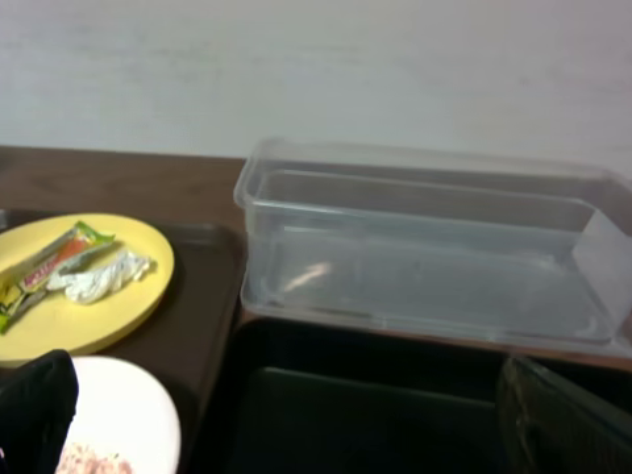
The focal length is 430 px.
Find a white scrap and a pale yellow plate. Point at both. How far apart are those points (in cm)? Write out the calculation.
White scrap: pixel (87, 285), depth: about 35.1 cm
Pale yellow plate: pixel (63, 324), depth: about 32.9 cm
Offset across the image: about 3.0 cm
Depth offset = 35.1 - 32.9 = 2.2 cm
Straight-line distance = sqrt(offset across the image^2 + depth offset^2) = sqrt(3.0^2 + 2.2^2) = 3.7 cm
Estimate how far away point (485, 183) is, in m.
0.40
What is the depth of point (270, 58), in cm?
54.9
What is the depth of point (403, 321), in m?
0.34
